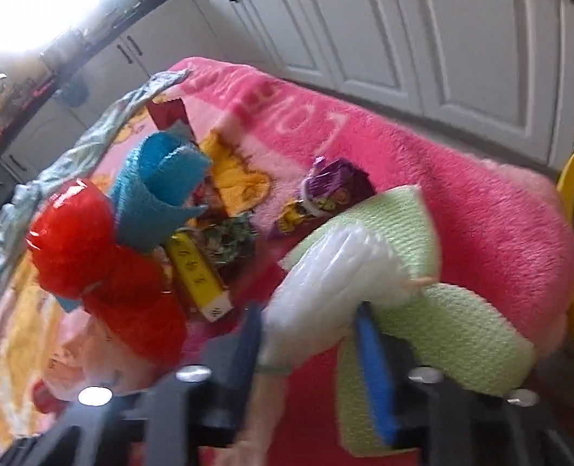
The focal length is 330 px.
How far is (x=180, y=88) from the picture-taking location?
0.509m

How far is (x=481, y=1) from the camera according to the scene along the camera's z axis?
452mm

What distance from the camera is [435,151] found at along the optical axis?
20.9 centimetres

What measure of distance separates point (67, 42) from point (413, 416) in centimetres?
183.1

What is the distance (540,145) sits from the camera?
600 millimetres

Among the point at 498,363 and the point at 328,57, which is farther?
the point at 328,57

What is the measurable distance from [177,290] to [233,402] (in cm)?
13.0

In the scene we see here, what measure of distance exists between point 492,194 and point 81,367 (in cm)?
26.4

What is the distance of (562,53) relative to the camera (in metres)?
0.387

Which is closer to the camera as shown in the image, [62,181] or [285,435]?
[285,435]

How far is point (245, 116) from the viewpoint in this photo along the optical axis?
341 mm

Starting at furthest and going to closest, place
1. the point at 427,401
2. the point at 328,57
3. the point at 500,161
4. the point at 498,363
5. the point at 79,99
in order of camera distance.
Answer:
the point at 79,99
the point at 328,57
the point at 500,161
the point at 498,363
the point at 427,401

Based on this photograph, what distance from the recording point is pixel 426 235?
0.456ft

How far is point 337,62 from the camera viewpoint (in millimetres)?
1019

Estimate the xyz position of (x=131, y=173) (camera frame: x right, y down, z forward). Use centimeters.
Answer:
(-8.6, -3.3, 16.8)

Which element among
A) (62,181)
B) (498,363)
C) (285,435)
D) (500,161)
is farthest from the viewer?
(500,161)

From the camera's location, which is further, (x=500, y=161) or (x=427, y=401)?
(x=500, y=161)

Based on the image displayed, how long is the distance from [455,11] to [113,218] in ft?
2.428

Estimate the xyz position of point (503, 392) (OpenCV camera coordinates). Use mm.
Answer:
(80, 61, 95)

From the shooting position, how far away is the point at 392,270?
11.6 centimetres

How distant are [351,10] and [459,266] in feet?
2.910

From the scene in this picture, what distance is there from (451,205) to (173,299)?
173mm

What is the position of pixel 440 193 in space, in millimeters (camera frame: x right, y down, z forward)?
(93, -24, 187)
